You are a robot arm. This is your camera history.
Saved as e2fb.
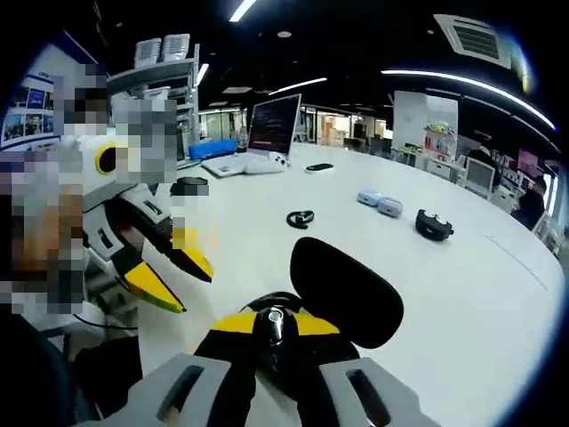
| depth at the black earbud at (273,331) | 10 cm |
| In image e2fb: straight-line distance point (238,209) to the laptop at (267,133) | 50 cm |
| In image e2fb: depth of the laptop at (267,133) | 69 cm |
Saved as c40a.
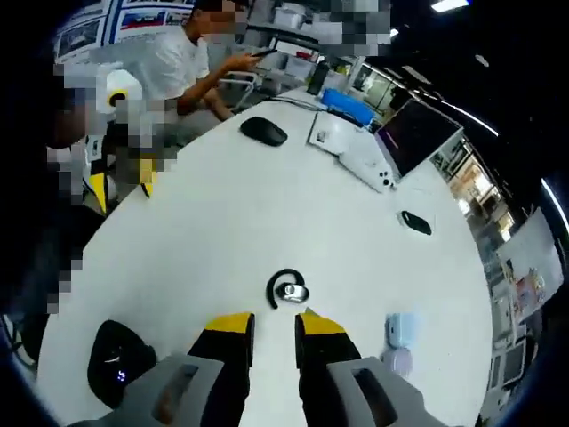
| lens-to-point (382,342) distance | 18 cm |
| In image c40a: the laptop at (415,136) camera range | 36 cm |
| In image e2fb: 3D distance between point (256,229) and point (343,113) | 577 cm |
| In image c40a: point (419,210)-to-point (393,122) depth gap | 9 cm |
